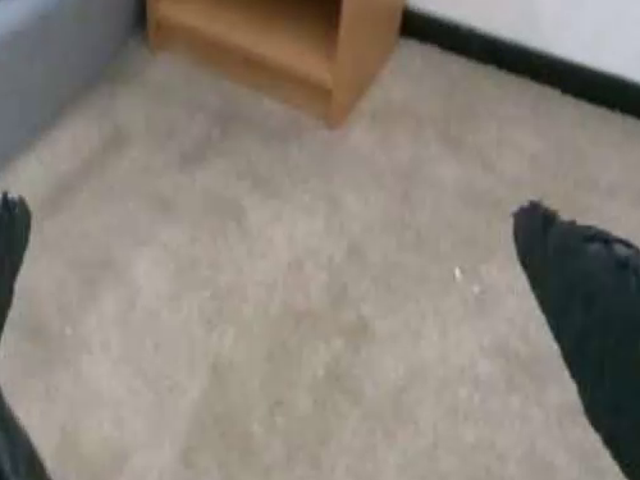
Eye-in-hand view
Input: Report the depth value at the point at <124, 161>. Answer in centimeters. Roughly is fine.
Output: 94 centimetres
Input: Report the depth value at the point at <187, 88>. Answer in centimeters. Roughly is fine.
Output: 108 centimetres
Input: Report the depth value at the point at <126, 161>. Answer in centimeters. Roughly is fine.
Output: 94 centimetres
